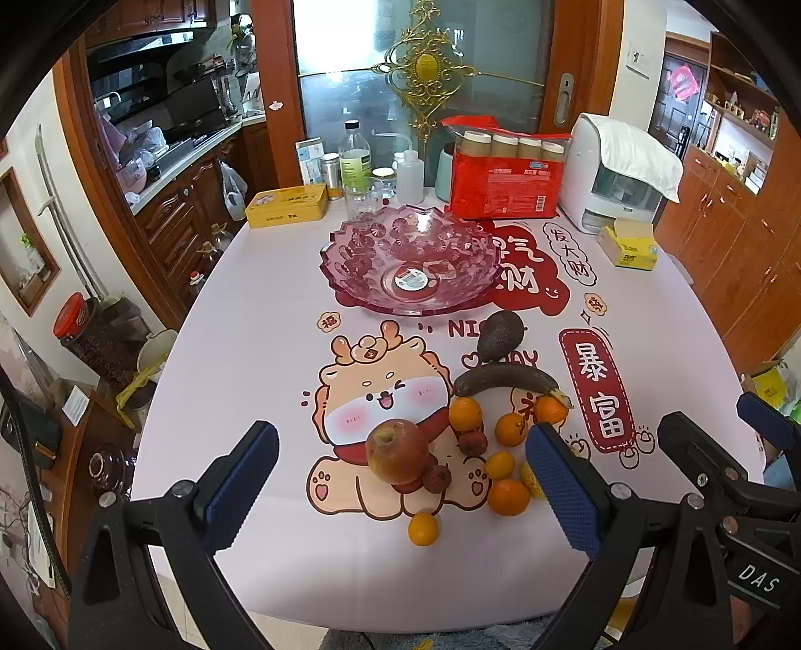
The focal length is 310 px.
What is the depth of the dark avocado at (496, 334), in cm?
40.6
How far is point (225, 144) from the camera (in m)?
1.431
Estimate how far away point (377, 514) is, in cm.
29.3
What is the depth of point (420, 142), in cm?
66.7
